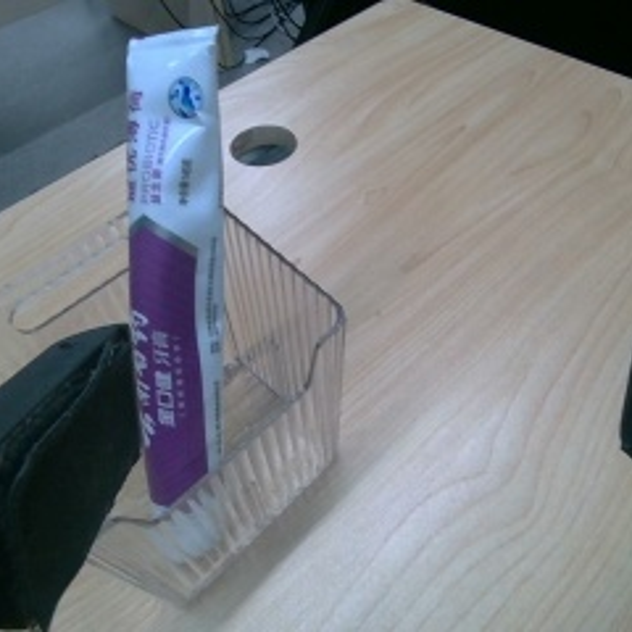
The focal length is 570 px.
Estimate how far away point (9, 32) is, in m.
1.919
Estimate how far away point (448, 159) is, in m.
0.406
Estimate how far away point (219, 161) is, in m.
0.197
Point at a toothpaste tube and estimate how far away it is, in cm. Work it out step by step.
Location: (175, 217)
Endpoints: (129, 268), (221, 266)
Apparent size = √((221 - 129)² + (268 - 266)²) = 92 px
Physical size ≈ 3.3 cm
Distance = focal length · physical size / apparent size = 570 · 3.3 / 92 = 20.4 cm
